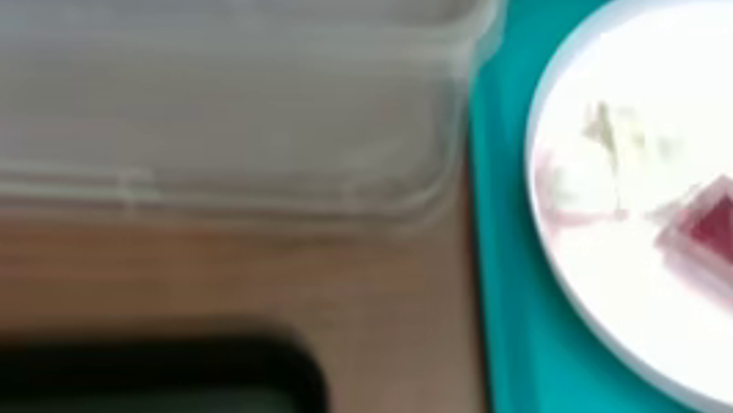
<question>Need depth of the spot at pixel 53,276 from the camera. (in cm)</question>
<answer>33.2cm</answer>
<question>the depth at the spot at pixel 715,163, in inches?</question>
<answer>13.1in</answer>
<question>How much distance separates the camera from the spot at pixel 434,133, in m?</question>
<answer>0.302m</answer>
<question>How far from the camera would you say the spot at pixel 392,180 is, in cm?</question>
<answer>33.1cm</answer>
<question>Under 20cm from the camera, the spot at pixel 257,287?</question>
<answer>no</answer>
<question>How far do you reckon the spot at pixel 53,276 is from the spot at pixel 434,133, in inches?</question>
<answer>5.4in</answer>
